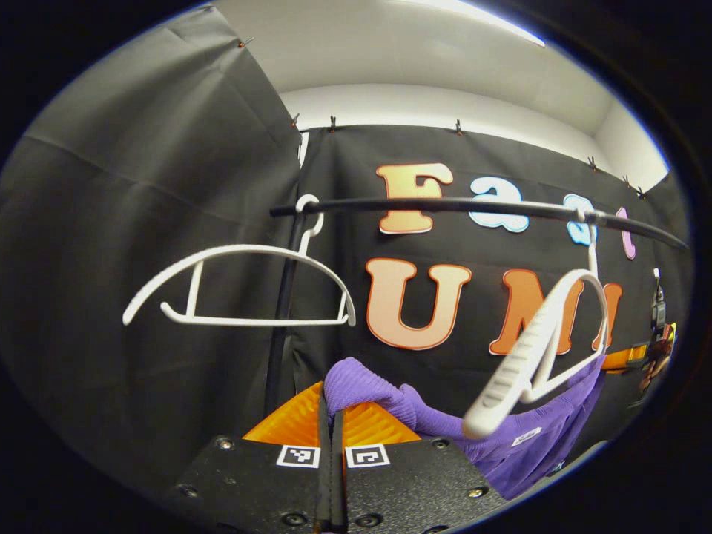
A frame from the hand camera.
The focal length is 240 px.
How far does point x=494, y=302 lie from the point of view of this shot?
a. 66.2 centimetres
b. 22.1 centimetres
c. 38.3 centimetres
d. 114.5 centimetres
a
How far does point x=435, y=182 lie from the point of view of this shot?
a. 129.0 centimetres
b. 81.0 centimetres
b
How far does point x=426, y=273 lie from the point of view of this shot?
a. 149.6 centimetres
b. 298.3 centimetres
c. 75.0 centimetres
c
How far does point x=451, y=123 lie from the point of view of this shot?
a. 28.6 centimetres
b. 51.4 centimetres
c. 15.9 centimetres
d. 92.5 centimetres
d
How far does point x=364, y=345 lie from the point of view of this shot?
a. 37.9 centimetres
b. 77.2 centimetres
b
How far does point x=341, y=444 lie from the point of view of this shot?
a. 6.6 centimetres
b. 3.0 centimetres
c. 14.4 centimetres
a
